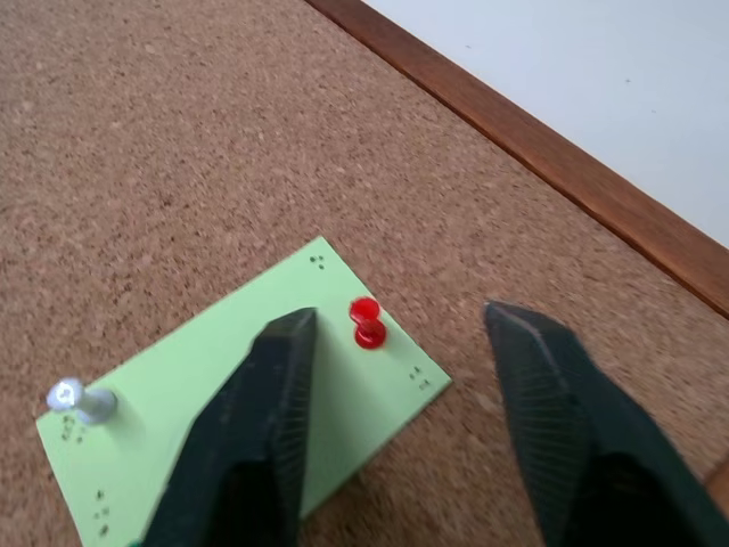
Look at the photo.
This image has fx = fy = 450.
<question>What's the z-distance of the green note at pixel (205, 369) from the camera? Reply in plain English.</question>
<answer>From where the picture was taken, the green note at pixel (205, 369) is about 0.103 meters away.</answer>
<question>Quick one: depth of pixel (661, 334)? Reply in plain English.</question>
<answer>Pixel (661, 334) sits 0.107 meters from the camera.</answer>
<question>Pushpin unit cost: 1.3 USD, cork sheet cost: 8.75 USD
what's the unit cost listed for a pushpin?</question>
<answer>The pushpin unit cost is 1.3 USD.</answer>
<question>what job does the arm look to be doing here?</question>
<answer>Placing or removing pushpins on a corkboard note.</answer>
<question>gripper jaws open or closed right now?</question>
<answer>The jaws are open.</answer>
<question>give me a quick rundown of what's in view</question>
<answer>A pale green card lies on a brown cork surface with a red pushpin and a white pushpin in it. Two dark gripper fingers reach in from the bottom, and a brown wooden edge strip runs along the upper right with a white surface beyond it.</answer>
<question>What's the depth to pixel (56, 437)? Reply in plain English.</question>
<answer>The distance between the lens and pixel (56, 437) is 0.095 meters.</answer>
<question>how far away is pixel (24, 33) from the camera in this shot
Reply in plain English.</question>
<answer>The distance from the camera to pixel (24, 33) is 0.181 meters.</answer>
